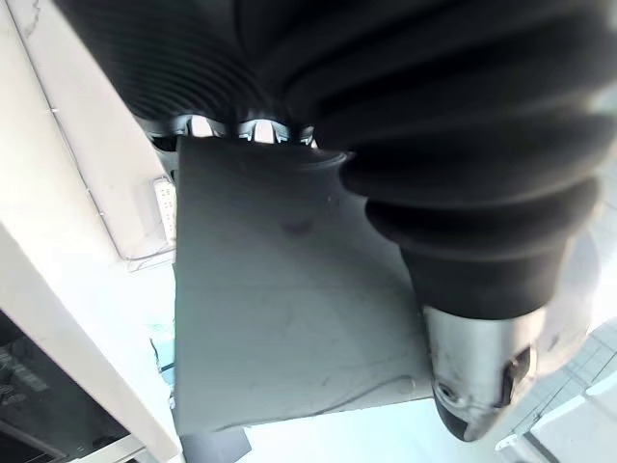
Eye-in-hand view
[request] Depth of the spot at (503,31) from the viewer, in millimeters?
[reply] 36
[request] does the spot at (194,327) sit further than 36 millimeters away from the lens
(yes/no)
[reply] yes
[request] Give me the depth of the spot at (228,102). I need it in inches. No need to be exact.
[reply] 3
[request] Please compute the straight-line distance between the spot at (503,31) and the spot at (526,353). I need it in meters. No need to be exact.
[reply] 0.07
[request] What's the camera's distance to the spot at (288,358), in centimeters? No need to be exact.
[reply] 8
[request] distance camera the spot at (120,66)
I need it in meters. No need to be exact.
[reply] 0.06
